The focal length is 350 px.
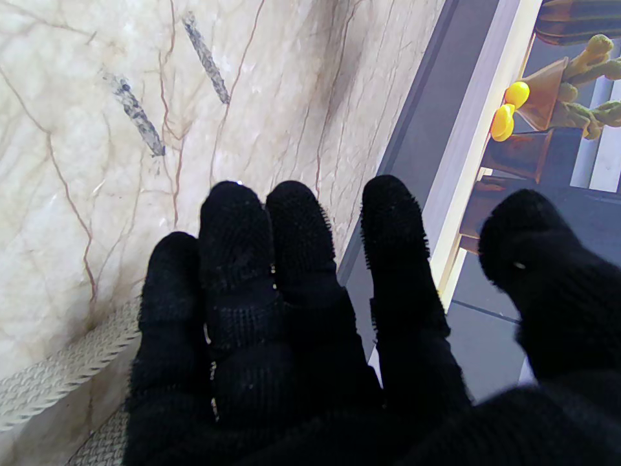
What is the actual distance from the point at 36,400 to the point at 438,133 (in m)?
0.50

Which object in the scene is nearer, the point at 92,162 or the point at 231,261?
the point at 231,261

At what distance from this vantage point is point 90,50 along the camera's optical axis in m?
0.15

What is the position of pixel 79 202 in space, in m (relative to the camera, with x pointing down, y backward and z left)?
(-0.014, -0.166, 0.104)

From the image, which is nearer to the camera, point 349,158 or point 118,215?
point 118,215

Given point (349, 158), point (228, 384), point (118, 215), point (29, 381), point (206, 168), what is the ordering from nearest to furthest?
1. point (228, 384)
2. point (29, 381)
3. point (118, 215)
4. point (206, 168)
5. point (349, 158)

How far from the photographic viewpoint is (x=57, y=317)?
0.17 meters

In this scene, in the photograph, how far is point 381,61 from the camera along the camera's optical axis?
16.46 inches

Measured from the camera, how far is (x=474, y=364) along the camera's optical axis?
0.37m

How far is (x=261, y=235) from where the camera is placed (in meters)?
0.09

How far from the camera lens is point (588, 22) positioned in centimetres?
44.4

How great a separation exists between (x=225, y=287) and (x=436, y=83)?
0.54m

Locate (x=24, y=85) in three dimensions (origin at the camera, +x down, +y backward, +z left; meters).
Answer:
(-0.055, -0.137, 0.106)

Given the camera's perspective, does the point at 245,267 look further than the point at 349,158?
No

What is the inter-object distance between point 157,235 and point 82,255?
0.04 meters

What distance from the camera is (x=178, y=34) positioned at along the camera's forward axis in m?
0.18

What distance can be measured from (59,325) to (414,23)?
0.53 meters

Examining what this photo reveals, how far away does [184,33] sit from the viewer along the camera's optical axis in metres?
0.19

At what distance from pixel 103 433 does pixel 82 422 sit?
13mm

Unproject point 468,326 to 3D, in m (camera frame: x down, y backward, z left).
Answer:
(0.104, -0.381, -0.176)

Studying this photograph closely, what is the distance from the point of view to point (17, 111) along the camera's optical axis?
13.7 cm

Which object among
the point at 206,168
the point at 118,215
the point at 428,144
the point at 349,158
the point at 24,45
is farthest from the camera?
the point at 428,144
